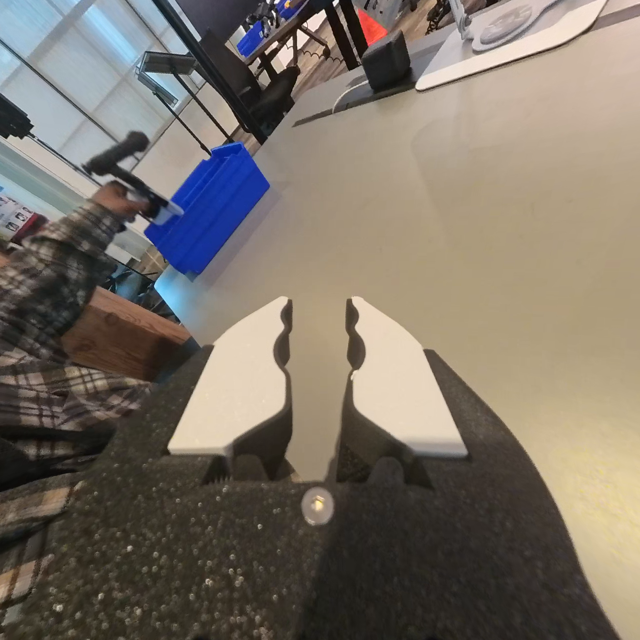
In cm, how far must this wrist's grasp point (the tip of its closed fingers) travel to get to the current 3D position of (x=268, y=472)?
22.1

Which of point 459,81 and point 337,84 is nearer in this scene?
point 459,81

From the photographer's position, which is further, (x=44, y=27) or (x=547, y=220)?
(x=44, y=27)

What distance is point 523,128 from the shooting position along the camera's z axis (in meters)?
0.294

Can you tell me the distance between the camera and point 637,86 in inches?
9.61

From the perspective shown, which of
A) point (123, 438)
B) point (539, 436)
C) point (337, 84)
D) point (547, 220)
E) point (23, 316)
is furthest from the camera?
point (337, 84)

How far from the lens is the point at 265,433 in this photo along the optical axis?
0.067 meters

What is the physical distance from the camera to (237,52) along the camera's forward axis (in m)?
4.079

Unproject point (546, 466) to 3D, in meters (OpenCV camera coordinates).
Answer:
(0.136, 0.088, 0.162)

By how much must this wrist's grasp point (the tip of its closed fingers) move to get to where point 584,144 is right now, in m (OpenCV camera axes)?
(0.243, -0.151, 0.103)

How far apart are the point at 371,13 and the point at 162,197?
9.104 feet

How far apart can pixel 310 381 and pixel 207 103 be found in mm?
5798

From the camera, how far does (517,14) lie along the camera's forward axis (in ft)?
1.242

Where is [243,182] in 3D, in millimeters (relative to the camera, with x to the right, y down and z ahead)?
(-165, -297, 581)

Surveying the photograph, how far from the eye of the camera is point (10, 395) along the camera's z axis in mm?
275

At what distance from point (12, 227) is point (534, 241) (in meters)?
0.957

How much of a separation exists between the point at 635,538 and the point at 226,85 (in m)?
1.643

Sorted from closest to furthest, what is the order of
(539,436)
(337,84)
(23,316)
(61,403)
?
(539,436)
(61,403)
(23,316)
(337,84)

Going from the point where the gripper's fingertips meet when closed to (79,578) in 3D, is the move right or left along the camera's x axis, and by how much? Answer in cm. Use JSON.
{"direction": "left", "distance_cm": 3.8}

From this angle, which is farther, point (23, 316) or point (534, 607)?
point (23, 316)

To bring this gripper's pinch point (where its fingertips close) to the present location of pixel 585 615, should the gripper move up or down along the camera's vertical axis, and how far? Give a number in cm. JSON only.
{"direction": "down", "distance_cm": 5.4}

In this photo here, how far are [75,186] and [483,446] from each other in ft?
16.932

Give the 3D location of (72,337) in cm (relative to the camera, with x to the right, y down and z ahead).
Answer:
(-64.7, 4.5, 70.2)

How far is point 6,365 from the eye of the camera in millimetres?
337

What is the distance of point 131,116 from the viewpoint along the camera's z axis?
3.940 metres

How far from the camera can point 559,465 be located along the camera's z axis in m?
0.159

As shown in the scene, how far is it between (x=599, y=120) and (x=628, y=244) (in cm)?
14.8
